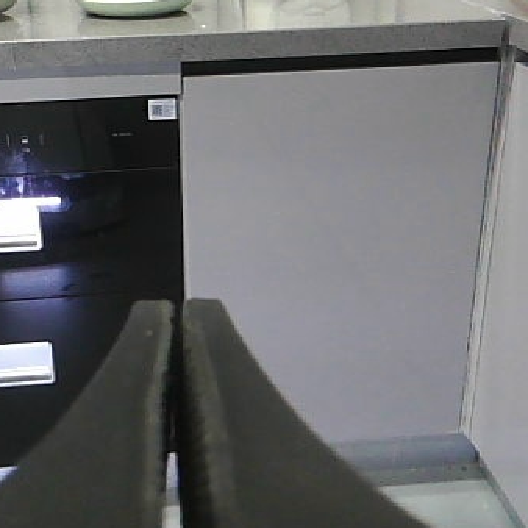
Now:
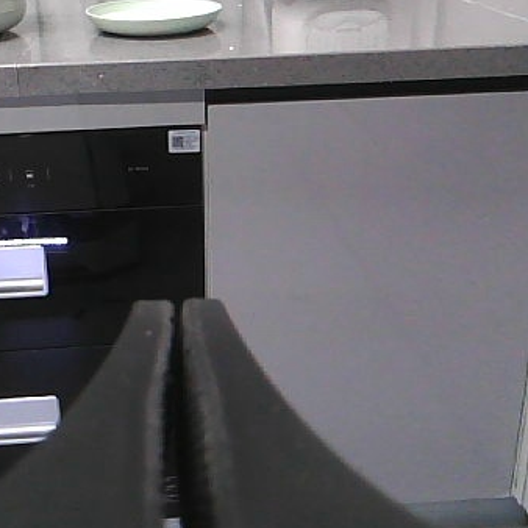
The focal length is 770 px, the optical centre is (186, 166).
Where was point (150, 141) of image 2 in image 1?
[132, 109]
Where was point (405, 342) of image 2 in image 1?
[361, 290]
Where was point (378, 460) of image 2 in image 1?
[340, 398]
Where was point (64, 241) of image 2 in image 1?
[57, 201]
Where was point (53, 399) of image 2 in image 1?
[48, 344]
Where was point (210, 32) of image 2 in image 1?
[186, 13]
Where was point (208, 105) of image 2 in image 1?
[183, 76]
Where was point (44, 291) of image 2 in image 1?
[38, 246]
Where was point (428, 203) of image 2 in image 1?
[380, 164]
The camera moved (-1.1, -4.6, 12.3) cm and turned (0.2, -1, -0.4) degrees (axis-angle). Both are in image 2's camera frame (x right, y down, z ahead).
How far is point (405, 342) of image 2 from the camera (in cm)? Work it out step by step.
Match in image 1: (361, 290)
Lens distortion: small
With the camera's turn undone = (361, 290) rotated by (-0.2, 1, 0.4) degrees = (374, 295)
Parallax in y = 295 - 342 = -47 px
Pixels from centre = 295 - 166 = 129 px
Depth = (focal length × move down - pixels from centre × move ahead) / parallax = (770 × (-4.6) - 129 × 12.3) / (-47) = (-3542 - 1586.7) / (-47) = -5128.7 / (-47) = 109.1 cm
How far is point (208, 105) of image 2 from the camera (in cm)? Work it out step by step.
Match in image 1: (183, 76)
Lens distortion: small
With the camera's turn undone = (183, 76) rotated by (-0.2, 1, 0.4) degrees = (197, 79)
Parallax in y = 79 - 105 = -26 px
Pixels from centre = 79 - 166 = -87 px
Depth = (focal length × move down - pixels from centre × move ahead) / parallax = (770 × (-4.6) - (-87) × 12.3) / (-26) = (-3542 - (-1070.1)) / (-26) = -2471.9 / (-26) = 95.1 cm
